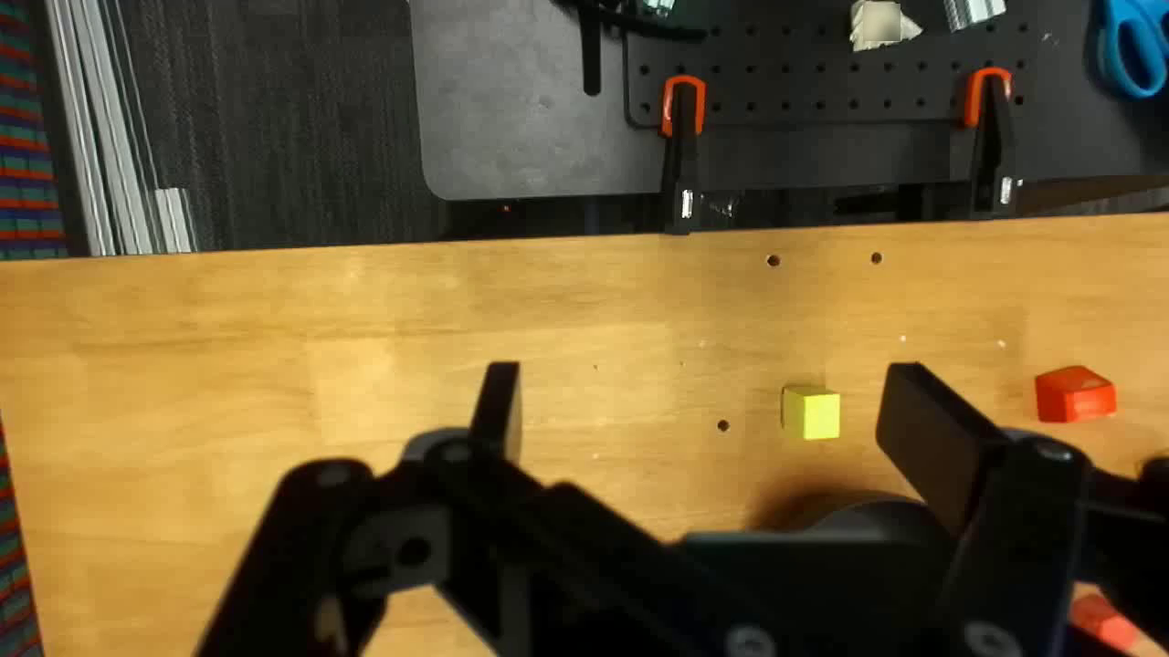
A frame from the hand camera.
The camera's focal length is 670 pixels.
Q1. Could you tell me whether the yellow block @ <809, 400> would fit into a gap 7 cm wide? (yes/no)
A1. yes

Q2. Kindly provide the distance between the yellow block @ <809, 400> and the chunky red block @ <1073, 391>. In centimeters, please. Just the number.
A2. 20.9

